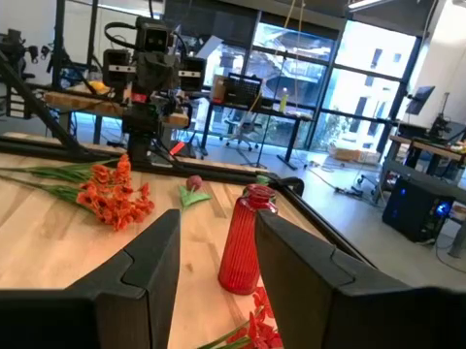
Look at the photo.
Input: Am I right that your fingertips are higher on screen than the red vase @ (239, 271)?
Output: Yes.
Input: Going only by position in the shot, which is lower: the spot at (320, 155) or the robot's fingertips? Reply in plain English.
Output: In the shot, the robot's fingertips appear lower than the spot at (320, 155).
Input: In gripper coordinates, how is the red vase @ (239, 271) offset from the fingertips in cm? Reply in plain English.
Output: About 4.3 centimetres to the right, 19.2 centimetres down and 21.7 centimetres forward.
